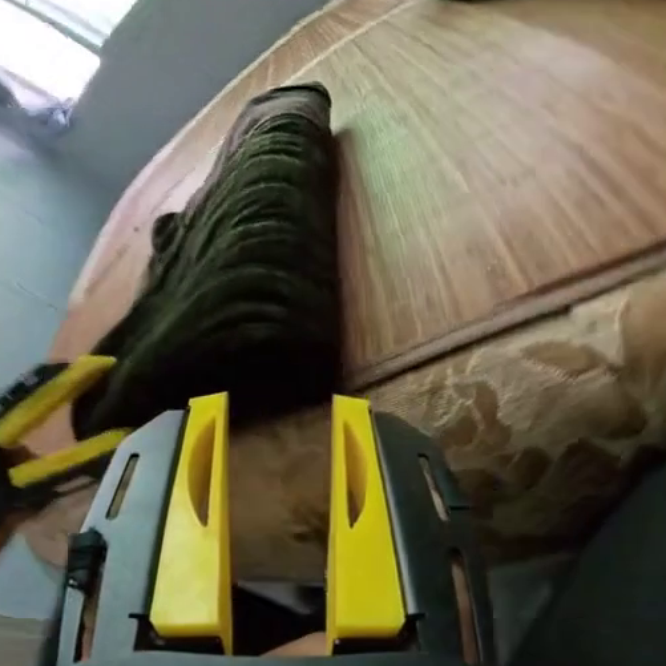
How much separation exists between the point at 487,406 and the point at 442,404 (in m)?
0.023

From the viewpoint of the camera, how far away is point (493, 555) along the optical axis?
19.0 centimetres

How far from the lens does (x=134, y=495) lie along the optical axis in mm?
71

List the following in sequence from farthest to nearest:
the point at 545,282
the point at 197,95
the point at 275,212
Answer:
the point at 197,95, the point at 275,212, the point at 545,282

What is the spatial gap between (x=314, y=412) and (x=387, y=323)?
70mm

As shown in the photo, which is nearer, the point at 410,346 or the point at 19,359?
the point at 410,346

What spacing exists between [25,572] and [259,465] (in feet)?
6.139

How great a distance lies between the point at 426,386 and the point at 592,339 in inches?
3.35

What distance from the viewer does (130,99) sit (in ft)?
6.029

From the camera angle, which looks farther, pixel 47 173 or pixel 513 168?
pixel 47 173

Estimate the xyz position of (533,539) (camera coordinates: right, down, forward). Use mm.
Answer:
(119, 109, 173)

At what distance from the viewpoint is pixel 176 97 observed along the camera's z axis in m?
1.888

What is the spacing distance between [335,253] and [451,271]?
0.091m

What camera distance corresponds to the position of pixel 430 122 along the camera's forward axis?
335 millimetres

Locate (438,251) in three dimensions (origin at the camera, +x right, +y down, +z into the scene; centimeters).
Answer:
(6.6, -5.2, 23.4)

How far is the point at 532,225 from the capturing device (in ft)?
0.659

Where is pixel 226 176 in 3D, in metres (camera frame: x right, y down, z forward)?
(-0.090, -0.144, 0.317)

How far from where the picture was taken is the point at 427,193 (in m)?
0.275

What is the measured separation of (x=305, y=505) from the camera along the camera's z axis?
216mm

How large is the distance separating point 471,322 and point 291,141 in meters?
0.228

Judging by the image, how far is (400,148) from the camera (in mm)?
337

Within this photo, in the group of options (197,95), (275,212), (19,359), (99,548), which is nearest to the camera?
(99,548)

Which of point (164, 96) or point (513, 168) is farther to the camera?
point (164, 96)
